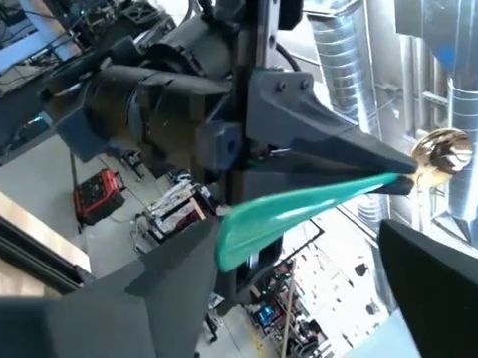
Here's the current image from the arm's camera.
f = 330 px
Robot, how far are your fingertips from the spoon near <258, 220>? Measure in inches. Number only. 0.6
